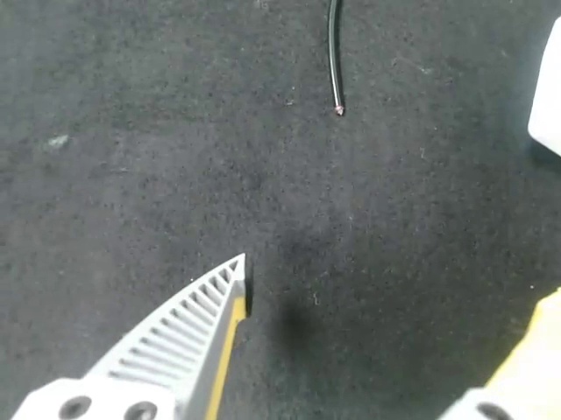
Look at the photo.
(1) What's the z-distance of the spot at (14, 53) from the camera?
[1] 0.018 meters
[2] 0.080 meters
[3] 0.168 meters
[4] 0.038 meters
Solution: [3]
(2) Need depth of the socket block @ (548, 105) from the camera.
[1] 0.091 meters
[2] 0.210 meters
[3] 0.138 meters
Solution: [3]
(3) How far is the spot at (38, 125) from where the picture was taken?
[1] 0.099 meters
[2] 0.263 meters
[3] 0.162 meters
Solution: [3]
